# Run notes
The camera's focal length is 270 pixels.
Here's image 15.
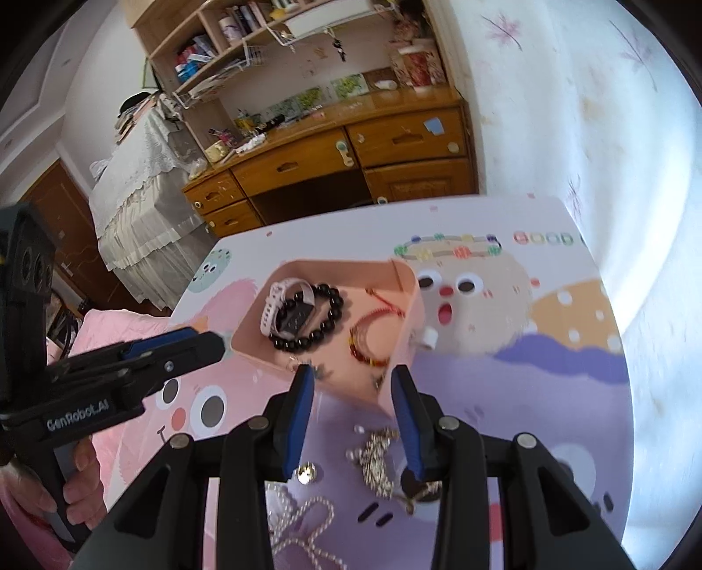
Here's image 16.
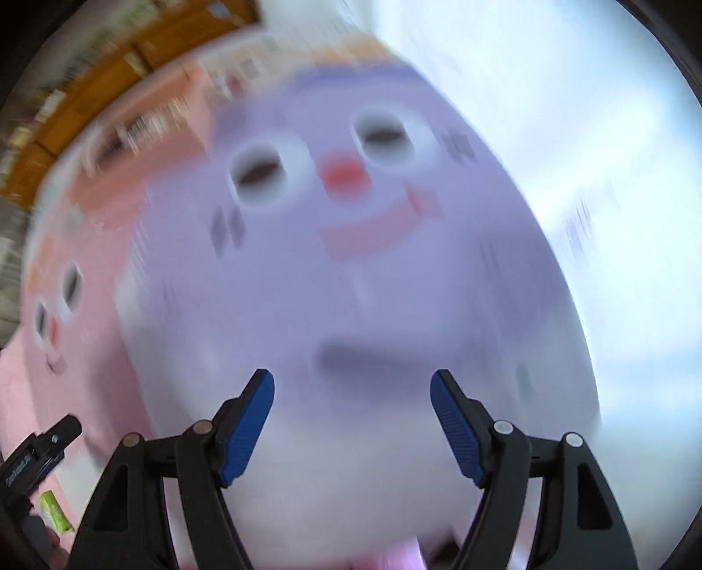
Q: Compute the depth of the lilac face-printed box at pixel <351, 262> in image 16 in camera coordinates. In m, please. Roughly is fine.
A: 0.16 metres
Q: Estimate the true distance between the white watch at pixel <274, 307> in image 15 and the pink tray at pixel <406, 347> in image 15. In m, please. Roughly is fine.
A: 0.13 metres
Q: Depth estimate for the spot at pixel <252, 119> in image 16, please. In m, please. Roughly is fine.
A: 0.19 metres
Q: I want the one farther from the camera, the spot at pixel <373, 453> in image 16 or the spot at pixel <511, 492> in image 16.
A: the spot at pixel <373, 453> in image 16
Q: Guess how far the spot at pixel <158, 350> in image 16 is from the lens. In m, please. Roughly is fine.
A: 0.16 metres
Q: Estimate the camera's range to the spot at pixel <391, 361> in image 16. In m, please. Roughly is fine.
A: 0.15 metres
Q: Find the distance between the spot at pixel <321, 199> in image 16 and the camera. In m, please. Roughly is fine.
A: 0.17 metres
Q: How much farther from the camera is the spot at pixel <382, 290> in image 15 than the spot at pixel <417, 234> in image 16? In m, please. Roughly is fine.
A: 0.12 metres
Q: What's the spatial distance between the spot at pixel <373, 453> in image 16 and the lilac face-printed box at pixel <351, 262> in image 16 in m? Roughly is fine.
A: 0.12 metres
